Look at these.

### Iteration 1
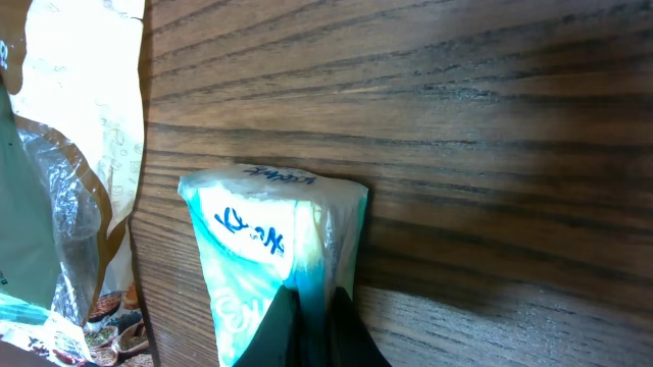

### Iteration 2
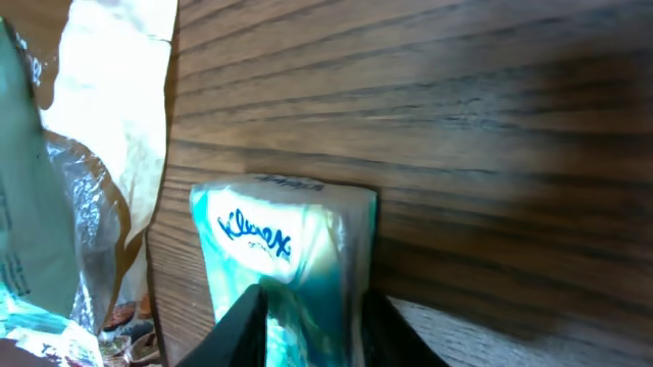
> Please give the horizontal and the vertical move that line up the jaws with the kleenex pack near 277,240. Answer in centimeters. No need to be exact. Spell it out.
one centimetre left; two centimetres up
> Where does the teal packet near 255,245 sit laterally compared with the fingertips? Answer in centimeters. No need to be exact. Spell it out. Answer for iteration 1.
two centimetres left
